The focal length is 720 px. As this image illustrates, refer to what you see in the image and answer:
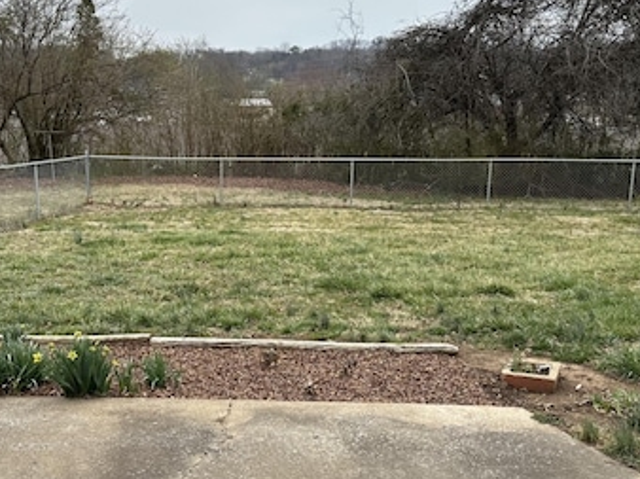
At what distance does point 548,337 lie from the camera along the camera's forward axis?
5605 millimetres

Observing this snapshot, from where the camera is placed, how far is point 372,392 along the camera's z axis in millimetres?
4400

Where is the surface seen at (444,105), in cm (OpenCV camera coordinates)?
(321, -350, 1927)

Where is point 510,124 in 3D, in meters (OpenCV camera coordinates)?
(4.85, -2.94, 18.98)

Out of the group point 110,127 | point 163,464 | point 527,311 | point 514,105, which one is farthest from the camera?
point 110,127

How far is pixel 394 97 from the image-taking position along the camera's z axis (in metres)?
19.8

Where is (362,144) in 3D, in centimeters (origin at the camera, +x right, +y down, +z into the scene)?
(118, -267, 2064)

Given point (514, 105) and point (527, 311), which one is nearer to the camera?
point (527, 311)

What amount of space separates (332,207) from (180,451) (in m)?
12.8

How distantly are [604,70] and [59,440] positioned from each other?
55.8 ft

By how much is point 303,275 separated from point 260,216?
6247 mm

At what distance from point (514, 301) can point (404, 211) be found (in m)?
8.77

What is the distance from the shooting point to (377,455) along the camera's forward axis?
11.2ft

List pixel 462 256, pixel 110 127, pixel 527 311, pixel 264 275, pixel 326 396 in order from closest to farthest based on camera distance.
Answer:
1. pixel 326 396
2. pixel 527 311
3. pixel 264 275
4. pixel 462 256
5. pixel 110 127

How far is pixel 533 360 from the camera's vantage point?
16.4ft

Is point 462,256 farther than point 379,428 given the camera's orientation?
Yes

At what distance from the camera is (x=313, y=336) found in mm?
5629

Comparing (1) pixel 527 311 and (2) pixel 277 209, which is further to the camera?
(2) pixel 277 209

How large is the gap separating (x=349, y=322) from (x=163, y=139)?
2044 centimetres

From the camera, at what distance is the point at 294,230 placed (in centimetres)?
1207

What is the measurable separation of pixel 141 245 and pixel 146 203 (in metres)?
6.35

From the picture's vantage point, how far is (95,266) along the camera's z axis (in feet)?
27.6

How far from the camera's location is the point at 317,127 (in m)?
22.2
